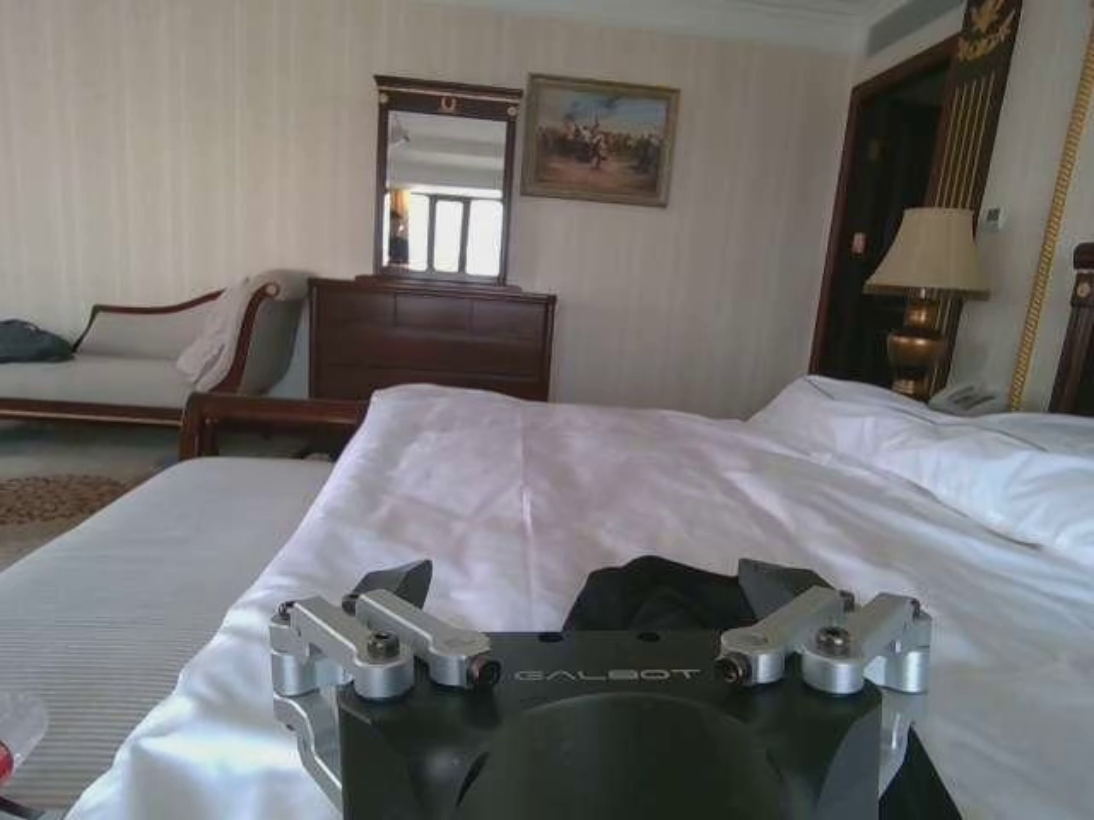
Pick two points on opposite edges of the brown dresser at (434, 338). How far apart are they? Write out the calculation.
Actual span ≈ 112.5 cm
Edge pixels: (311, 338), (551, 338)
Apparent span = 551 - 311 = 240 px
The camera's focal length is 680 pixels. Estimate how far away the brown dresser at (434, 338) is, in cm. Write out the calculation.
Distance = focal length · actual span / apparent span = 680 · 112.5 / 240 = 318.8 cm
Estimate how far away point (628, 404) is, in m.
3.85
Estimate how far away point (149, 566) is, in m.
1.06
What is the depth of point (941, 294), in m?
2.50
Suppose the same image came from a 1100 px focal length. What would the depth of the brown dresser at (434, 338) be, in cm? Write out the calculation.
Distance = focal length · actual span / apparent span = 1100 · 112.5 / 240 = 515.6 cm
